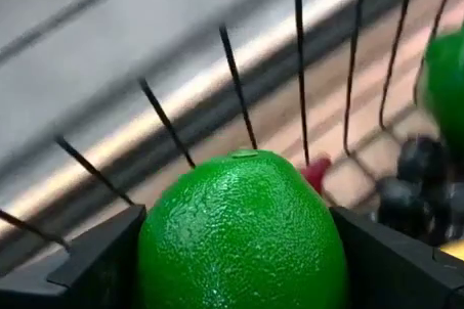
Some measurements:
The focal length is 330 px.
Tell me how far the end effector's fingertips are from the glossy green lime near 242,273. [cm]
3.6 centimeters
